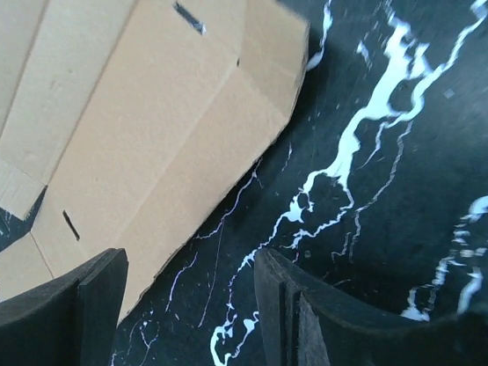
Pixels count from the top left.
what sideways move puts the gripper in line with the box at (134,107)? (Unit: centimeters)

Left: 3.8 cm

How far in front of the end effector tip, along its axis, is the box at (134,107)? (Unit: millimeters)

Roughly 118 mm

